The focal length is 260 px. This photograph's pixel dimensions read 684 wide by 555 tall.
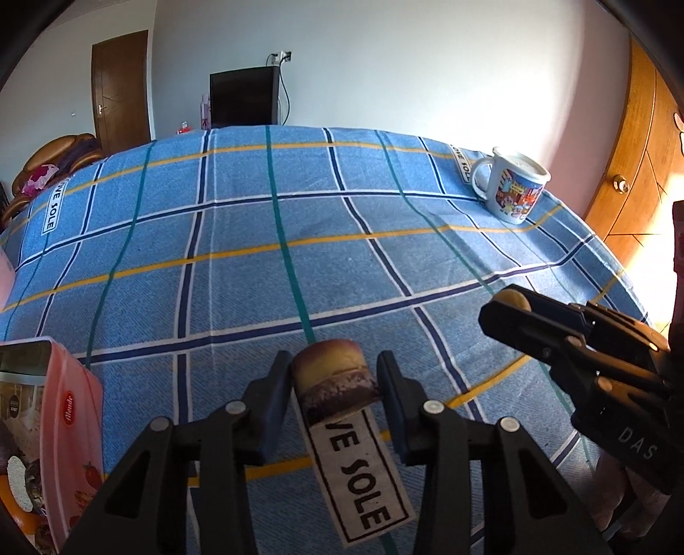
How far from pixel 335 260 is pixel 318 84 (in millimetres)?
1412

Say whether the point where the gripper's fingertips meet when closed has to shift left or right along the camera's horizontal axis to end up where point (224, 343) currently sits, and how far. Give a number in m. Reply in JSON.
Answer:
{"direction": "left", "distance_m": 0.063}

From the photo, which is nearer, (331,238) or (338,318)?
(338,318)

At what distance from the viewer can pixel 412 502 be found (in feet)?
0.299

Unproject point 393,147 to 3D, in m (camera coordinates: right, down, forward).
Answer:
(0.081, -0.202, 0.320)

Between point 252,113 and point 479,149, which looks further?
point 252,113

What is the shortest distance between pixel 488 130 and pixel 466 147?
134 mm

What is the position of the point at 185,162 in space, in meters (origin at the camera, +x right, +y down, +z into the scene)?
(-0.171, -0.148, 0.238)

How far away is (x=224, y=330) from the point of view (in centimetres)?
14.5

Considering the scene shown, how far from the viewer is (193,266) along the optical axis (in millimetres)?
179

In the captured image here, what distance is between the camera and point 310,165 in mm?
280

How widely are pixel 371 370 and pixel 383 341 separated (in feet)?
0.071

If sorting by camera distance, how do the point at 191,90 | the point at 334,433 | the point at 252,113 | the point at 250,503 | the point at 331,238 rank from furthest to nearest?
the point at 191,90 > the point at 252,113 > the point at 331,238 > the point at 334,433 > the point at 250,503

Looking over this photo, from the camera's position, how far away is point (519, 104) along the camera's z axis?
614mm

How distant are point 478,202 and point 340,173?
8.74 inches

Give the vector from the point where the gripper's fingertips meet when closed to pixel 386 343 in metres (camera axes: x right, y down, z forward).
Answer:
(0.031, -0.004, 0.024)

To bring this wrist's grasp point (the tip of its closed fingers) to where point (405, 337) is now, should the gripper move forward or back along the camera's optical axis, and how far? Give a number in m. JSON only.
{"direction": "forward", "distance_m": 0.028}

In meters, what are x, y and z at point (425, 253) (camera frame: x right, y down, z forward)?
(0.081, -0.035, 0.223)

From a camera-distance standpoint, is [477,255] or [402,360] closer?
[402,360]

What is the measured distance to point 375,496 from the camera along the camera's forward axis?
0.305ft

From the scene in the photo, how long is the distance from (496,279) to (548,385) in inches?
4.19

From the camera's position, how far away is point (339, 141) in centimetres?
29.6

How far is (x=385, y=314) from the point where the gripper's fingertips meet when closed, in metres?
0.056

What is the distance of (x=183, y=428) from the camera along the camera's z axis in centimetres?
6.6

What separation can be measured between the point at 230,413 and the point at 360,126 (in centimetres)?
136.8

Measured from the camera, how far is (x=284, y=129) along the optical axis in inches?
11.10

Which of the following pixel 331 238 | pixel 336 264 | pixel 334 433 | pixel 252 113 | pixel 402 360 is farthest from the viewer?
pixel 252 113
